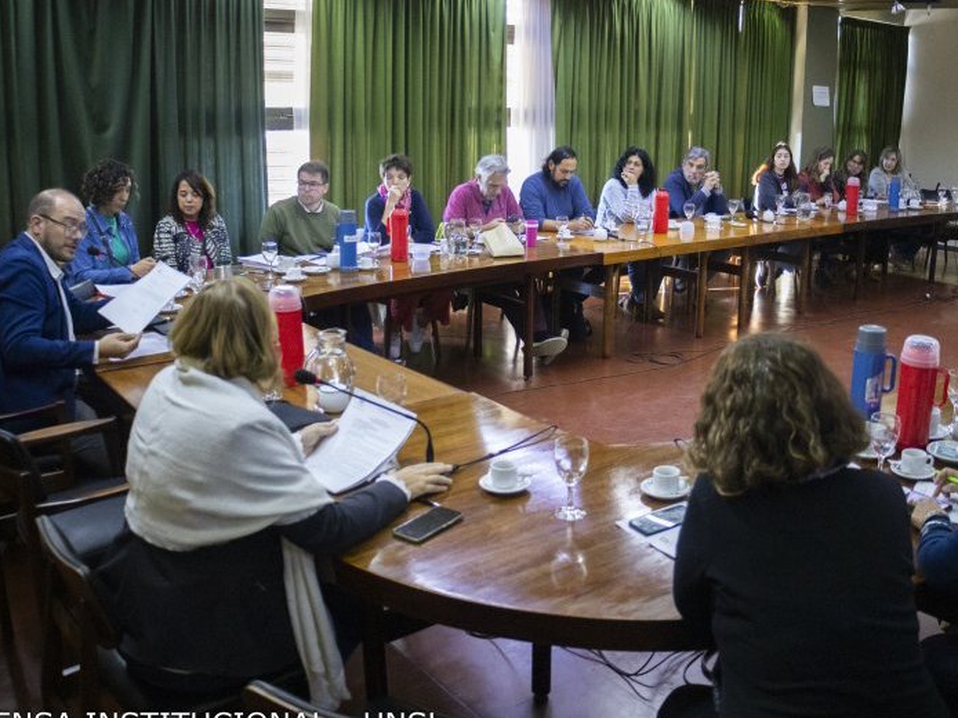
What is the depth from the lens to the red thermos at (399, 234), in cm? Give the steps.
Edge pixels: (397, 205), (399, 262)
Physical span across the line of sight ≈ 28.3 cm
Span in the image = sqrt((399 - 397)^2 + (262 - 205)^2) = 57 px
Focal length ≈ 1010 px
Depth = focal length * physical span / span in the image = 1010 * 28.3 / 57 = 501.5 cm
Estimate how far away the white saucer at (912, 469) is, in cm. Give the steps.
Edge pixels: (890, 468), (935, 468)
Physical span across the line of sight ≈ 10.8 cm
Span in the image = 935 - 890 = 45 px
Depth = focal length * physical span / span in the image = 1010 * 10.8 / 45 = 242.4 cm
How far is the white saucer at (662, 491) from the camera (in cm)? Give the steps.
Edge pixels: (639, 489), (690, 489)
Physical span across the line of sight ≈ 11.6 cm
Span in the image = 690 - 639 = 51 px
Depth = focal length * physical span / span in the image = 1010 * 11.6 / 51 = 229.7 cm
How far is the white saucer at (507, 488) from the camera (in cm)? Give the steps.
Edge pixels: (477, 483), (531, 483)
Physical span across the line of sight ≈ 12.0 cm
Span in the image = 531 - 477 = 54 px
Depth = focal length * physical span / span in the image = 1010 * 12.0 / 54 = 224.4 cm
